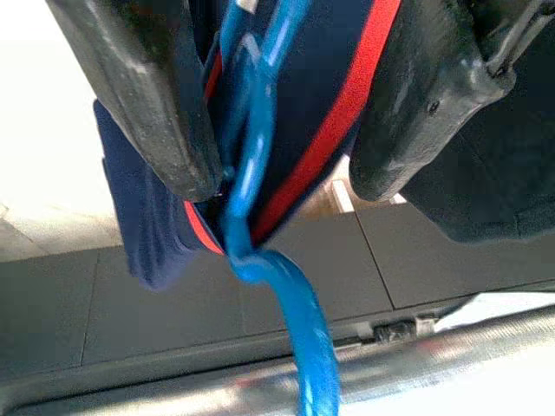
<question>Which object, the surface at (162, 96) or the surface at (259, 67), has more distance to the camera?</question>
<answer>surface at (259, 67)</answer>
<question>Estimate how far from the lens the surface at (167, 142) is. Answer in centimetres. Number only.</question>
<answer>6.8</answer>
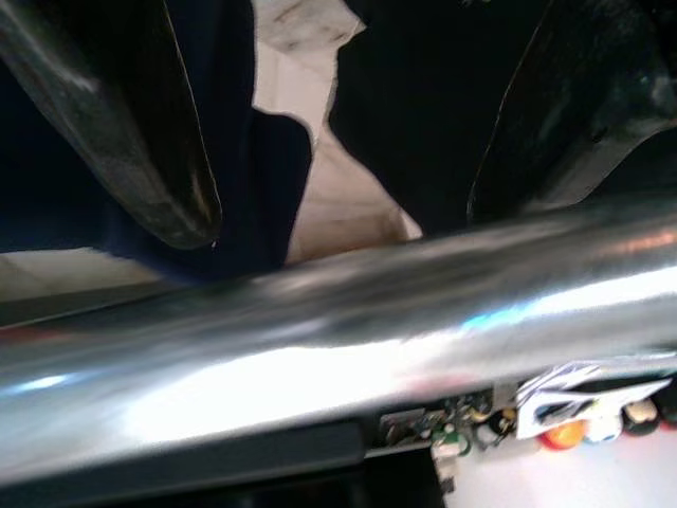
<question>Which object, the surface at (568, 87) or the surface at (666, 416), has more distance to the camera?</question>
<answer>surface at (666, 416)</answer>
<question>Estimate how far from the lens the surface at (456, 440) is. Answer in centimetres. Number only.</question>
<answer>103.7</answer>
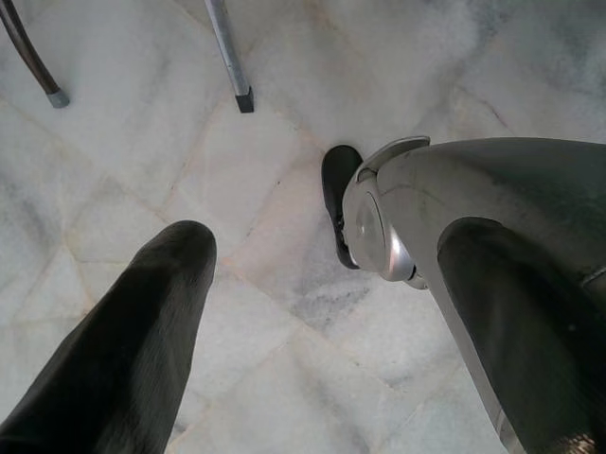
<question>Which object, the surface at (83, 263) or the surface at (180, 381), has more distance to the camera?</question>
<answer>surface at (83, 263)</answer>
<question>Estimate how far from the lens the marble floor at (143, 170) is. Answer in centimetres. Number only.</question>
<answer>61.1</answer>
